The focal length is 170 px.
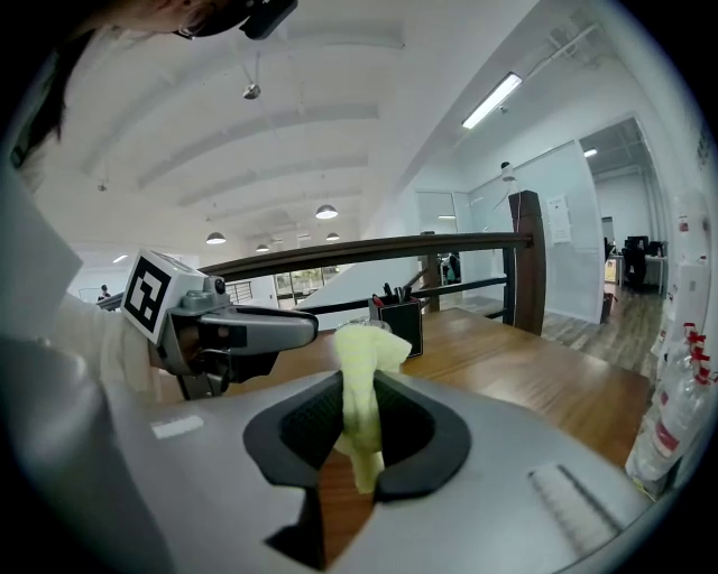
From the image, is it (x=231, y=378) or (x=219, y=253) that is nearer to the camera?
(x=231, y=378)

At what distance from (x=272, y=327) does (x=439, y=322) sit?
19.66 inches

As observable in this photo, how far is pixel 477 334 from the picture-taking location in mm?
376

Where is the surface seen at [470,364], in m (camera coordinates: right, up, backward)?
(0.211, -0.145, -0.271)

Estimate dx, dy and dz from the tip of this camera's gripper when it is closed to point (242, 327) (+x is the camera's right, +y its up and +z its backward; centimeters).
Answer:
(-9.7, 1.7, -2.9)

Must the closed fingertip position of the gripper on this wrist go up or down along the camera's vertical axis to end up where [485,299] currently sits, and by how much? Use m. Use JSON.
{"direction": "down", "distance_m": 0.220}

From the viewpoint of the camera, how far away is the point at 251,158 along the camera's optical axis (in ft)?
9.90

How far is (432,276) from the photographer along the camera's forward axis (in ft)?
7.42

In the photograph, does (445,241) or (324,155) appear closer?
(445,241)

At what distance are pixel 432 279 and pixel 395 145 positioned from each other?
2133 millimetres

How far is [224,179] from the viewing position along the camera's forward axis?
3406 millimetres

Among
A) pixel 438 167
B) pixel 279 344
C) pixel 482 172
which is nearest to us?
pixel 279 344

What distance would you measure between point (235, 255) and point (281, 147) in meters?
5.41

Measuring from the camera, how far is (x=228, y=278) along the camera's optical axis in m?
0.58

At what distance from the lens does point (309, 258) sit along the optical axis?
609 millimetres

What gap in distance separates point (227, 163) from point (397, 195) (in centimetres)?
400.9

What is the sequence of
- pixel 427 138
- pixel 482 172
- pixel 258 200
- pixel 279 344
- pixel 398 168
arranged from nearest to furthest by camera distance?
1. pixel 279 344
2. pixel 427 138
3. pixel 398 168
4. pixel 482 172
5. pixel 258 200

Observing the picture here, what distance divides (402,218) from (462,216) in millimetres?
1595

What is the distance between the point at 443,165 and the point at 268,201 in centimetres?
511.7

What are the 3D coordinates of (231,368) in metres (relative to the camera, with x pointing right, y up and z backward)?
(-0.143, -0.091, -0.157)

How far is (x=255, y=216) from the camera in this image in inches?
209.37

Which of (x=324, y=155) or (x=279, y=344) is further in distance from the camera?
(x=324, y=155)

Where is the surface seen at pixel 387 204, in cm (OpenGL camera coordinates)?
(69.9, 197.4, -377.2)

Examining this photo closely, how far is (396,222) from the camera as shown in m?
3.54

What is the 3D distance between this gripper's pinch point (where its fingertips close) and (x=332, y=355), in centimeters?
32.6

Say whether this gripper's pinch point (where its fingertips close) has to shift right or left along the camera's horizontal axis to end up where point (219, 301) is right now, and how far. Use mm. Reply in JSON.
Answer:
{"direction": "left", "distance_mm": 155}

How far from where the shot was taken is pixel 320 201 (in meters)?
5.66
